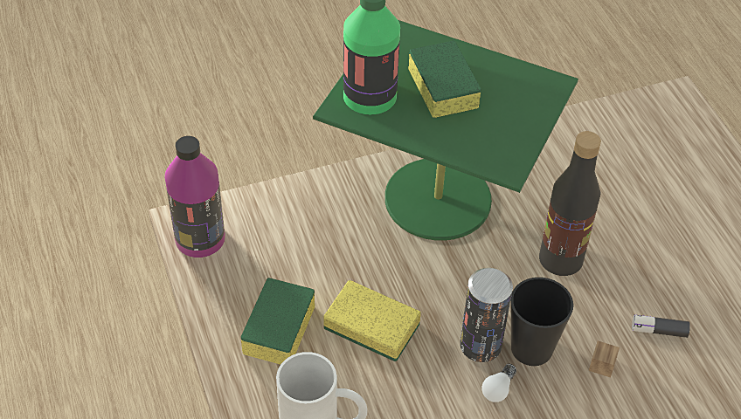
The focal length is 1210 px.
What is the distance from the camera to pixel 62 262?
243.8 cm

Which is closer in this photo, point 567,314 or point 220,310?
point 567,314

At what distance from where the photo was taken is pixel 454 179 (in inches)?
67.16

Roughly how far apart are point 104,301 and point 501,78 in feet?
3.698

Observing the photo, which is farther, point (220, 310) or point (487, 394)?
point (220, 310)

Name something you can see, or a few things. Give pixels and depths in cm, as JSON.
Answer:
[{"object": "bottle", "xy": [370, 58], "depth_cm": 144.0}, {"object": "block", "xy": [604, 359], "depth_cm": 149.1}]

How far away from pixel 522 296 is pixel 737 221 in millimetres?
385

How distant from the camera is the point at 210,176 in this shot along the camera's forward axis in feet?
5.003

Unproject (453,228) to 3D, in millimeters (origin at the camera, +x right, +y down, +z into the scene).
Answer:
(114, 26, 1648)

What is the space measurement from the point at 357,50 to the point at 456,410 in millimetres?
453

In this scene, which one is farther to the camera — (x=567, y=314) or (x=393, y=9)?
(x=393, y=9)

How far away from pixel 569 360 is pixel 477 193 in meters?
0.289

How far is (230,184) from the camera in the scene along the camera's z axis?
101.72 inches

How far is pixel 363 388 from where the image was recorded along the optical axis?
1488 millimetres

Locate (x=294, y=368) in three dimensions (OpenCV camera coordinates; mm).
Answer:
(-88, 185, 1400)

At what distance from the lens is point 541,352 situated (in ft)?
4.870

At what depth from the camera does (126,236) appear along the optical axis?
2486mm

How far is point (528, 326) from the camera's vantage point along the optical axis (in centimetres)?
143.9
